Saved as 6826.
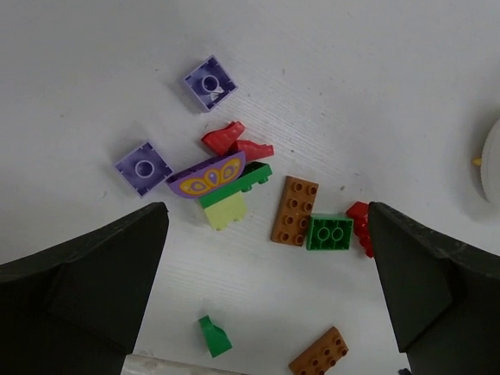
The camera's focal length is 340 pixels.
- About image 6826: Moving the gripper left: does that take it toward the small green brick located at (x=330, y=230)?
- nope
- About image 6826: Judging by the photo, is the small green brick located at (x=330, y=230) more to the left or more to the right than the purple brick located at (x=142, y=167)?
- right
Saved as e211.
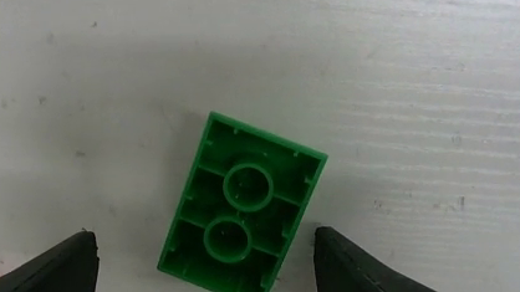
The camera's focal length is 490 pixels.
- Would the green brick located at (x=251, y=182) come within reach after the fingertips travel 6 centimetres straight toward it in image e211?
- yep
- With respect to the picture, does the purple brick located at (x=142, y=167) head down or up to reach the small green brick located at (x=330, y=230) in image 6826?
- down
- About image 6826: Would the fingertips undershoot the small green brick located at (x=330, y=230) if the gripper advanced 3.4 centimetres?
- yep
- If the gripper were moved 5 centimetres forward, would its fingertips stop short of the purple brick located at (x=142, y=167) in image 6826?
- yep
